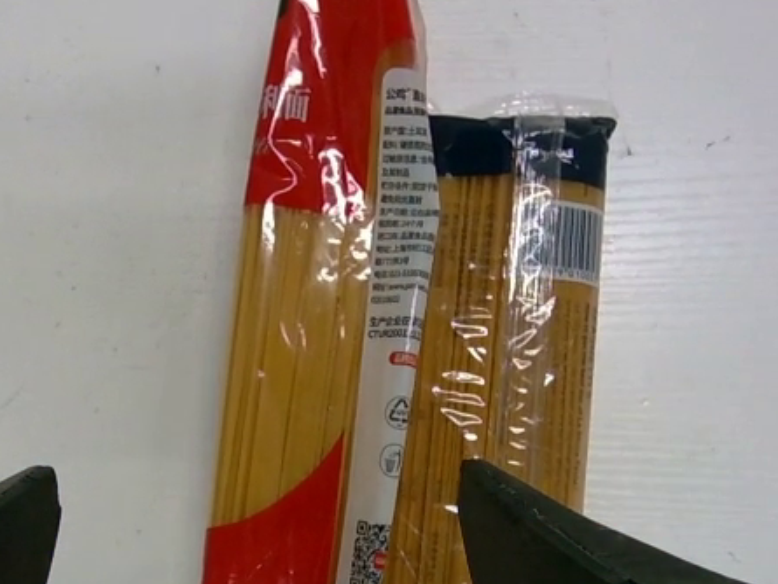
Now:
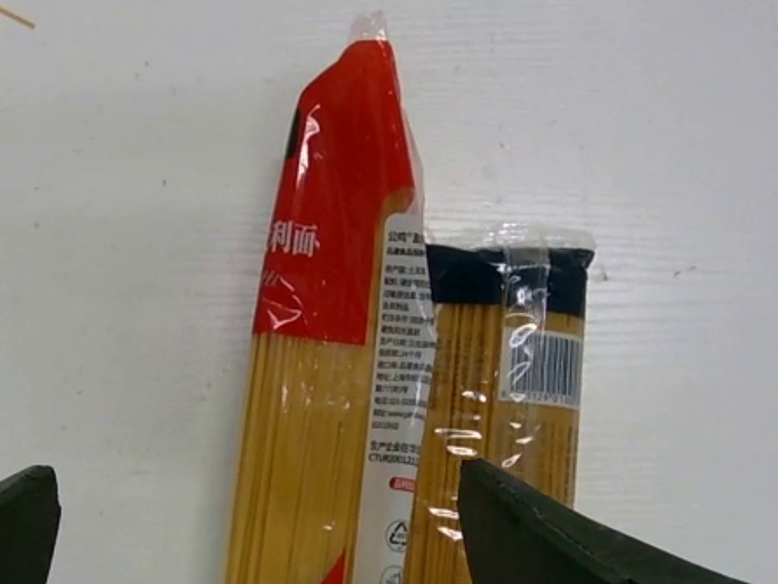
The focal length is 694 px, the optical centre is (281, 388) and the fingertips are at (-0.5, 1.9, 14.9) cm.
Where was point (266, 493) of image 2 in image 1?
[259, 374]
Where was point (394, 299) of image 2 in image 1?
[393, 165]
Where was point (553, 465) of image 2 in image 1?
[568, 345]
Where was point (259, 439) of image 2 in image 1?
[251, 318]
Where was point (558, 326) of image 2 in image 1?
[574, 196]
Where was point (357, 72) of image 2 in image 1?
out of view
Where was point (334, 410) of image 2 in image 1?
[331, 285]
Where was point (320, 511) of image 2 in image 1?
[317, 392]
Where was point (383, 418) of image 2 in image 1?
[383, 292]
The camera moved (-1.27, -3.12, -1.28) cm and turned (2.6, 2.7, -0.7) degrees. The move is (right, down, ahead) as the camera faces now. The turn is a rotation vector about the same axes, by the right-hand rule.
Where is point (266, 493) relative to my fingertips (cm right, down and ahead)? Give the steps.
Match in image 1: (259, 374)
Lens distortion: small
Without the rotation = (259, 374) rotated by (-2.6, -2.7, 0.7) degrees = (226, 405)
Shift in y = 405 − 493 = -88 px
Pixels from centre = 405 − 388 = 17 px
Depth = (focal length × move down − pixels from centre × move ahead) ÷ shift = (694 × (-3.12) − 17 × (-1.28)) ÷ (-88) = (-2165.28 − (-21.76)) ÷ (-88) = -2143.52 ÷ (-88) = 24.4 cm
Right of the camera = (x − centre x) × depth ÷ focal length = (266 − 281) × 24.4 ÷ 694 = -0.5 cm
Down from the camera = (y − centre y) × depth ÷ focal length = (493 − 388) × 24.4 ÷ 694 = 3.7 cm
Offset = (right, down, depth) − fingertips = (-0.5, 3.7, 24.4) − (-0.5, 1.9, 14.9) = (0.0, 1.8, 9.5) cm
Between the fingers? no
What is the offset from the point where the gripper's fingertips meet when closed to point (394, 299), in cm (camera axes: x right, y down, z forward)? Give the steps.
Match in image 1: (393, 165)
Lens distortion: small
Without the rotation = (393, 165) rotated by (-2.6, -2.7, 0.7) degrees = (361, 202)
Shift in y = 202 − 299 = -97 px
Pixels from centre = 202 − 388 = -186 px
Depth = (focal length × move down − pixels from centre × move ahead) ÷ shift = (694 × (-3.12) − (-186) × (-1.28)) ÷ (-97) = (-2165.28 − 238.08) ÷ (-97) = -2403.36 ÷ (-97) = 24.8 cm
Right of the camera = (x − centre x) × depth ÷ focal length = (394 − 281) × 24.8 ÷ 694 = 4.0 cm
Down from the camera = (y − centre y) × depth ÷ focal length = (299 − 388) × 24.8 ÷ 694 = -3.2 cm
Offset = (right, down, depth) − fingertips = (4.0, -3.2, 24.8) − (-0.5, 1.9, 14.9) = (4.5, -5.1, 9.9) cm
Between the fingers? no
